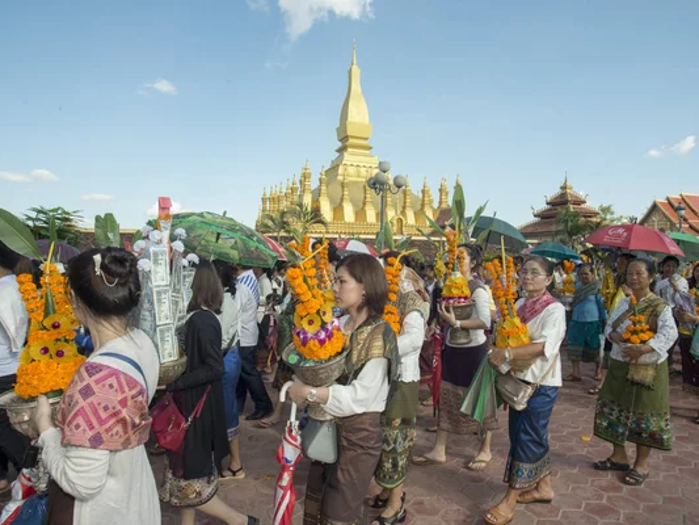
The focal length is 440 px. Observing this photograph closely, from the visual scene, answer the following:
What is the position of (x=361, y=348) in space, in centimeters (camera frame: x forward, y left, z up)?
(239, -6, -46)

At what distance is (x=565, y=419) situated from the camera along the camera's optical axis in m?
5.83

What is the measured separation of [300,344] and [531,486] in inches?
96.6

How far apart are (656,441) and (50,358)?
475 centimetres

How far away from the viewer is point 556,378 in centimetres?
336

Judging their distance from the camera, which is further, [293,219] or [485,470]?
[293,219]

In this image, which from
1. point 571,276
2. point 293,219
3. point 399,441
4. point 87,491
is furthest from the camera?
point 293,219

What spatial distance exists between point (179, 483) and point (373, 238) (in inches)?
933

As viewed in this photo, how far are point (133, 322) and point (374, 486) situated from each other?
2608 mm

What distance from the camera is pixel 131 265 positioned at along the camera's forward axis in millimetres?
1971

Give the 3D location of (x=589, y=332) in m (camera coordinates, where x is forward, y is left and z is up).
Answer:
(7.58, -4.14, -1.21)

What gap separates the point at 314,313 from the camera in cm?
223

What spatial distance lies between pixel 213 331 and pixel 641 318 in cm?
372

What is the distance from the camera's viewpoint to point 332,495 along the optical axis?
2344mm

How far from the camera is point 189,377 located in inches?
115

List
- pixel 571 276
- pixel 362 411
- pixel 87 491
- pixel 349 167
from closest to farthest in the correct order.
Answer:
pixel 87 491
pixel 362 411
pixel 571 276
pixel 349 167

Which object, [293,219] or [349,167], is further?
[349,167]

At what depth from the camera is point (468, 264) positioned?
4.66 meters

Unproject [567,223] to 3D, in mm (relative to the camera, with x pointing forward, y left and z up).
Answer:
(31358, -15500, 2755)

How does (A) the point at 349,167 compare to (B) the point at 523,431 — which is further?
(A) the point at 349,167

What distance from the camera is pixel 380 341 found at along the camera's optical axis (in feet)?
7.81

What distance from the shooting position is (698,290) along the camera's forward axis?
7186 mm

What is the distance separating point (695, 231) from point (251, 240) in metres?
37.3
